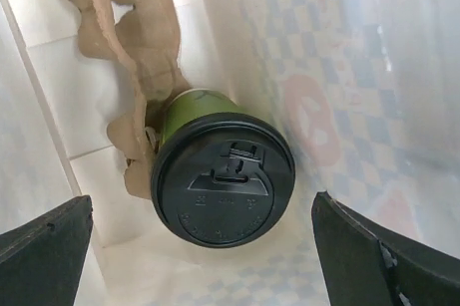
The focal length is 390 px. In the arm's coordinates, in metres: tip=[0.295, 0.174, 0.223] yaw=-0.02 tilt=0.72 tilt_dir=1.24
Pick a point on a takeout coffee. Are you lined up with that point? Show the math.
Takeout coffee: at (224, 180)
Spot straight below the gripper: (168, 161)
Error right in the image ≈ 0.031 m
Error up in the image ≈ -0.011 m
Image right, in the arm's axes = (cos(yaw), sin(yaw)) = (cos(-0.02), sin(-0.02)) = (1.000, -0.020)
Image up, in the arm's axes = (-sin(yaw), cos(yaw)) = (0.020, 1.000)
Move = error right × image right + error up × image up = 0.031 × (1.000, -0.020) + (-0.011) × (0.020, 1.000) = (0.031, -0.012) m
Target = tip + move = (0.295, 0.174) + (0.031, -0.012) = (0.326, 0.162) m
Length of the move = √(0.031² + (-0.012)²) = 0.033 m
Lined up (within 0.02 m)? 0.033 ≥ 0.02, so no
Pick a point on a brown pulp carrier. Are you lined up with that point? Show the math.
Brown pulp carrier: at (131, 21)
Spot straight below the gripper: (168, 161)
Error right in the image ≈ -0.012 m
Error up in the image ≈ 0.089 m
Image right, in the arm's axes = (cos(yaw), sin(yaw)) = (cos(-0.02), sin(-0.02)) = (1.000, -0.020)
Image up, in the arm's axes = (-sin(yaw), cos(yaw)) = (0.020, 1.000)
Move = error right × image right + error up × image up = -0.012 × (1.000, -0.020) + 0.089 × (0.020, 1.000) = (-0.010, 0.089) m
Target = tip + move = (0.295, 0.174) + (-0.010, 0.089) = (0.285, 0.263) m
Length of the move = √((-0.010)² + 0.089²) = 0.090 m
Lined up (within 0.02 m)? 0.090 ≥ 0.02, so no
